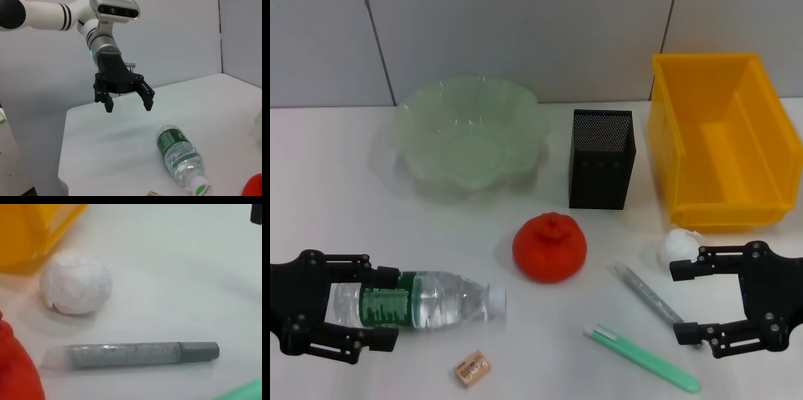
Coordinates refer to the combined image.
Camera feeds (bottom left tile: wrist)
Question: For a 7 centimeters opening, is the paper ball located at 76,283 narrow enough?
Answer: Yes

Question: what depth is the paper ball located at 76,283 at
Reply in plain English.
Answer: In this image, the depth of the paper ball located at 76,283 is roughly 0.486 meters.

